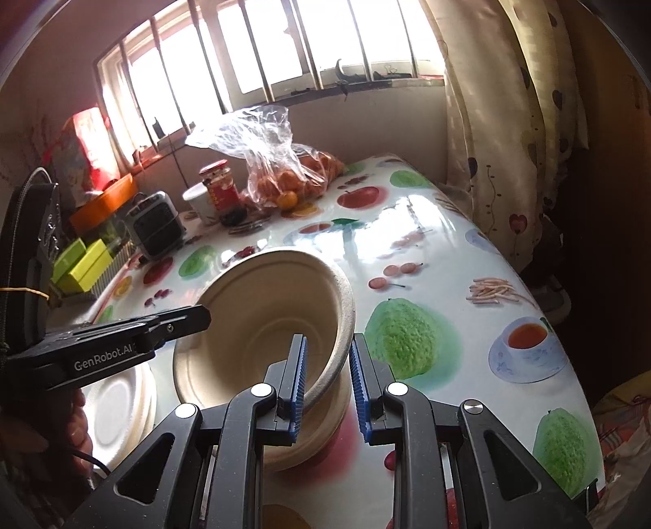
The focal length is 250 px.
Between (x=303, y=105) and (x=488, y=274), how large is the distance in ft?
1.990

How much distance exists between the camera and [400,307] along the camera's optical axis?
0.248 m

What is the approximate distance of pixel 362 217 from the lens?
0.400m

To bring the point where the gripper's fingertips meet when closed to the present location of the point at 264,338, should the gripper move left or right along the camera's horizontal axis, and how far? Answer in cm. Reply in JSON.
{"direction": "left", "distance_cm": 4.8}

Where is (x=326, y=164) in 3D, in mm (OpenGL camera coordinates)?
(3, 245, -508)

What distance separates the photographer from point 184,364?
148 millimetres

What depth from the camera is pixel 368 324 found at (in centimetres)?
24.5

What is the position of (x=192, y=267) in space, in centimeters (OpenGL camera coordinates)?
(-24.1, 1.8, -41.3)

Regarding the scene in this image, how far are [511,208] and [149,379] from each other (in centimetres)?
65.6

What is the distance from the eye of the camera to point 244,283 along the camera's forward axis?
7.39 inches

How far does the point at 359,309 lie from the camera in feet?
0.856

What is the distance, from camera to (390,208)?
15.43 inches

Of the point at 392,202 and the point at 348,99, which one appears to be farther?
the point at 348,99

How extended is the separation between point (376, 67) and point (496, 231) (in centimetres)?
54.7

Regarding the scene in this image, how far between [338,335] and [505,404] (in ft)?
0.512

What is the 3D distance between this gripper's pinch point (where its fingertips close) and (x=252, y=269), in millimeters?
90

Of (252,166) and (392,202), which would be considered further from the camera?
(252,166)

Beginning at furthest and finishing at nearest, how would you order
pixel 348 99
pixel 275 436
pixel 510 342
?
pixel 348 99
pixel 510 342
pixel 275 436

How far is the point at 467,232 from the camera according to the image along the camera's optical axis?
29.7 cm

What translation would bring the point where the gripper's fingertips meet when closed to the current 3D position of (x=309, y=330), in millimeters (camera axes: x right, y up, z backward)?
(-12, -2, -50)

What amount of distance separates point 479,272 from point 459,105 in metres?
0.367

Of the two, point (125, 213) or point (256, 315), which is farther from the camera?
point (125, 213)

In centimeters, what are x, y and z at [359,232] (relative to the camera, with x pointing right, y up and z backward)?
(5.1, 6.5, -36.7)

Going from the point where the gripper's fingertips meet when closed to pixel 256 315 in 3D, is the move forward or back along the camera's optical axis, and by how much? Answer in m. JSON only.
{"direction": "forward", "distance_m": 0.063}

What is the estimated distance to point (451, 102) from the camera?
1.570ft

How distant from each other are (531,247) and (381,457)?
0.501 metres

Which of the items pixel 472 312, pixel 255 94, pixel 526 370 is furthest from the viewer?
pixel 255 94
